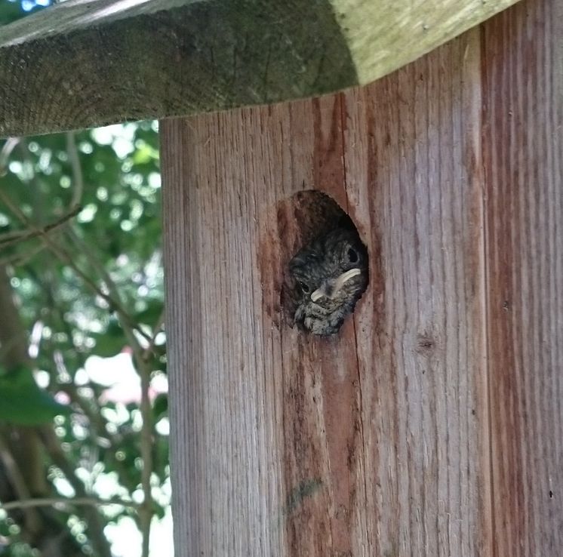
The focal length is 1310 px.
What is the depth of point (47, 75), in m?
0.306
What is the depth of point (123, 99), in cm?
29.5
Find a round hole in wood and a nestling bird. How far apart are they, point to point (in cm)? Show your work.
Round hole in wood: pixel (312, 264), depth ≈ 38.1 cm
Nestling bird: pixel (329, 280), depth ≈ 37.3 cm
Difference in the image plane ≈ 0.6 cm
Depth difference = 38.1 - 37.3 = 0.8 cm
Distance = √(difference in the image plane² + depth difference²) = √(0.6² + 0.8²) = 1.0 cm
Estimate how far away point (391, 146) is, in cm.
32.8
